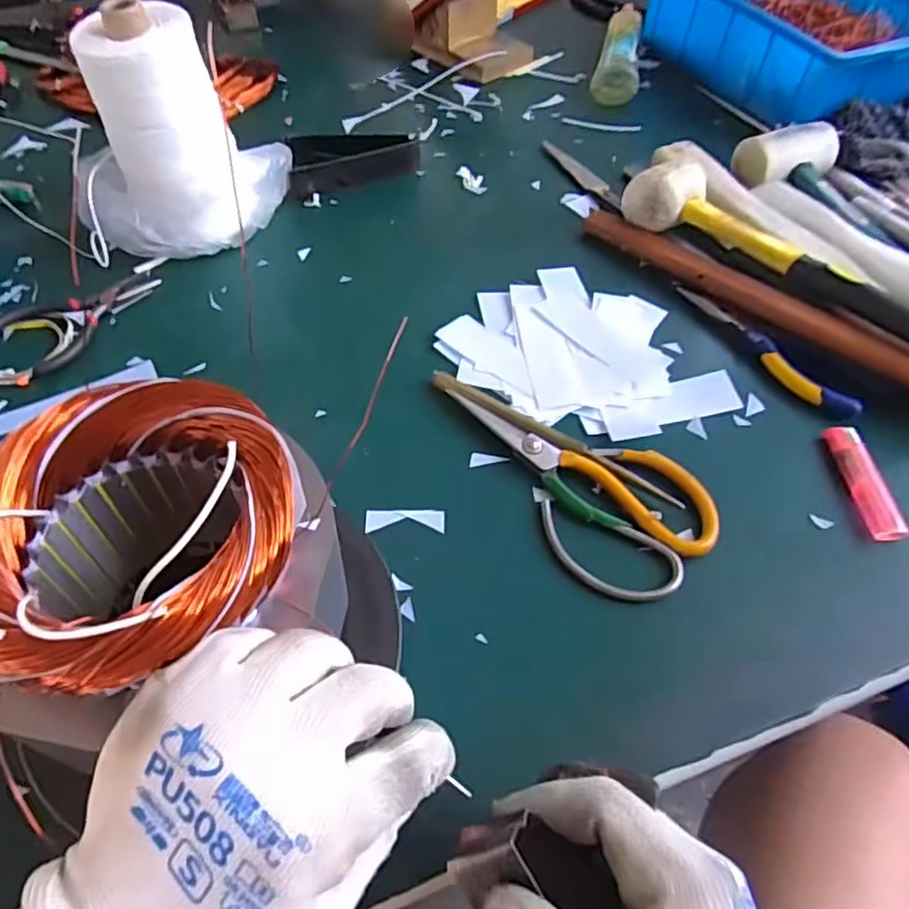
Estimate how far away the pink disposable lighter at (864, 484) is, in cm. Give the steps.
Opposite edges: (835, 426), (893, 541)
True size ≈ 8.0 cm
Apparent size = √((893 − 835)² + (541 − 426)²) = 129 px
Focal length ≈ 640 px
Depth = focal length × true size ÷ apparent size = 640 × 8.0 ÷ 129 = 39.7 cm
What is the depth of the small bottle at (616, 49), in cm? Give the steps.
Opposite edges: (633, 4), (600, 105)
True size ≈ 12.0 cm
Apparent size = √((633 − 600)² + (105 − 4)²) = 106 px
Depth = focal length × true size ÷ apparent size = 640 × 12.0 ÷ 106 = 72.5 cm
